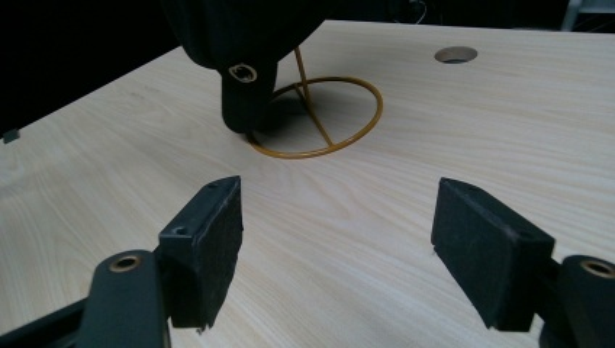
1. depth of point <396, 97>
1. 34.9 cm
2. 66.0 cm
1.
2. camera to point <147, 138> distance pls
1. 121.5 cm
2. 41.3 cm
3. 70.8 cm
2.
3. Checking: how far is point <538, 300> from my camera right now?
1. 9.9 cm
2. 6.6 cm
2.
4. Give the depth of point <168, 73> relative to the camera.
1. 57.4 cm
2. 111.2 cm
1.
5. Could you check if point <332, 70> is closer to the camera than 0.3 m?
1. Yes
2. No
2.
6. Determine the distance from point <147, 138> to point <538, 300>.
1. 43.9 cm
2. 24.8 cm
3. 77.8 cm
1.
